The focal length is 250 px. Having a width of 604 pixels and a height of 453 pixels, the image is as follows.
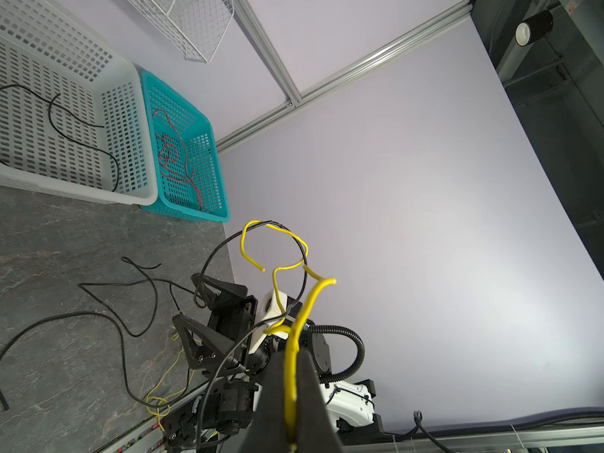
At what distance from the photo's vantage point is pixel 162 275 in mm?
592

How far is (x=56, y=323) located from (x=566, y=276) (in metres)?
1.066

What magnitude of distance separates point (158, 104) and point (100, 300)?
510 mm

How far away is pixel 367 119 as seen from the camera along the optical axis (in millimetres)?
850

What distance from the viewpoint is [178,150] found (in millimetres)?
783

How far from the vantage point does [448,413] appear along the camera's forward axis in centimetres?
71.8

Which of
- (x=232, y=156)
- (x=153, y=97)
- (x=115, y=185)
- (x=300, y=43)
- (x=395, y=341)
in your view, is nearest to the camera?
(x=115, y=185)

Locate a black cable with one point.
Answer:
(305,274)

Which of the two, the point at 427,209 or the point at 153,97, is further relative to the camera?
the point at 427,209

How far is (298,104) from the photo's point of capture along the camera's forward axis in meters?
0.900

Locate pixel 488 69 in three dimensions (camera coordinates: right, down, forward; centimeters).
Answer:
(52.3, -41.5, 75.3)

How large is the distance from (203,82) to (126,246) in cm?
49.5

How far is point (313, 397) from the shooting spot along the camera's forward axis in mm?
72

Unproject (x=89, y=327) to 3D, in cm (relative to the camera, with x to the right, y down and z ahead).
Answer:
(-36.8, 16.3, 41.8)

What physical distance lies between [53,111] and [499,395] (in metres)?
1.175

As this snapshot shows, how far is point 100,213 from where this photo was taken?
1.625 ft

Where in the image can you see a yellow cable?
[311, 300]

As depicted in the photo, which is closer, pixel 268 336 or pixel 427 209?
pixel 268 336

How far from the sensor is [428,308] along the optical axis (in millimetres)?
752
